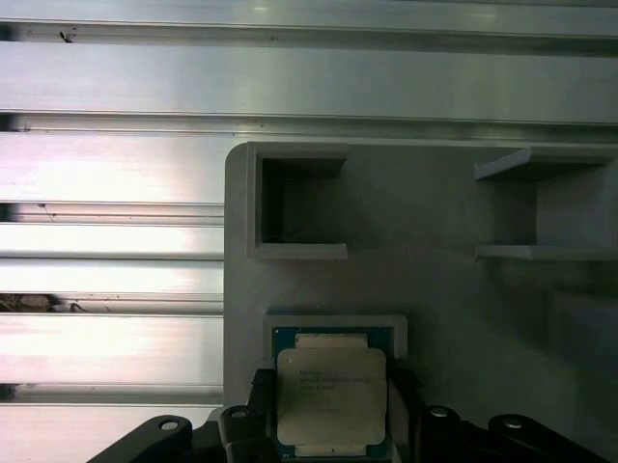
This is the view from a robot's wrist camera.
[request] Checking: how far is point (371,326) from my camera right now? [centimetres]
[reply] 15.7 cm
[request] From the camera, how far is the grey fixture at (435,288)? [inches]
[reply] 6.5 in
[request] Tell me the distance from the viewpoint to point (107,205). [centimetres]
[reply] 16.9 cm
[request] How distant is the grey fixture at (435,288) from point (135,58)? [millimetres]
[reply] 166 mm
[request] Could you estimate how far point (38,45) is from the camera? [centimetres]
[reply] 16.8 cm
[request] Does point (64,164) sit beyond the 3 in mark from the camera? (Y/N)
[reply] Y
